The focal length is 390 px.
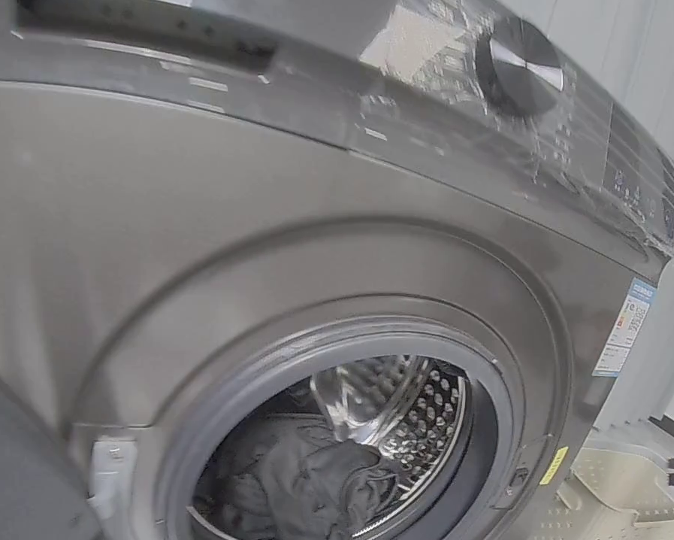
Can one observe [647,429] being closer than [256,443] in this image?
No

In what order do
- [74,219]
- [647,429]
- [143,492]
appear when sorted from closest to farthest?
[74,219]
[143,492]
[647,429]

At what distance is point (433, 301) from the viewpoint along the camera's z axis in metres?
0.251

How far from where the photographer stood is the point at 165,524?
223 millimetres

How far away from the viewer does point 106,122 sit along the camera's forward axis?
0.159 m

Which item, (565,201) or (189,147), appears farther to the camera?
(565,201)

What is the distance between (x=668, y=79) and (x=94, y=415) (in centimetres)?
164.7

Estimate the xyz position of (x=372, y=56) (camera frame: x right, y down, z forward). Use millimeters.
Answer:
(14, -101, 179)

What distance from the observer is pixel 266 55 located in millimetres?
172

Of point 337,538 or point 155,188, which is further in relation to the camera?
point 337,538

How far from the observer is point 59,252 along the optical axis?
166mm

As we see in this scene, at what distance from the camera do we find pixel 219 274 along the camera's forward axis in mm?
198

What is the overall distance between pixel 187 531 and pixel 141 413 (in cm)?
10.5

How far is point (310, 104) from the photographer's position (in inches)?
7.18

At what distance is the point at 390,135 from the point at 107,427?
220mm

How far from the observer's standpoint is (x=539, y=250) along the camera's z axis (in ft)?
0.848

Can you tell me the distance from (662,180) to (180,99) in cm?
38.5

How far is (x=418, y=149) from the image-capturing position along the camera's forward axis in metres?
0.205

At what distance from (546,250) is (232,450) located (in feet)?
1.427

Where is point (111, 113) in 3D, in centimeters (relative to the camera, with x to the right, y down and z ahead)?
(-9.7, -7.0, 15.8)

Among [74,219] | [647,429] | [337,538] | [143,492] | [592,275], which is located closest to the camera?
[74,219]

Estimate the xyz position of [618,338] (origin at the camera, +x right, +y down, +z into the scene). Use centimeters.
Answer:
(29.0, 5.9, 33.5)

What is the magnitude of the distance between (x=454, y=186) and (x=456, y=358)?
0.121 m
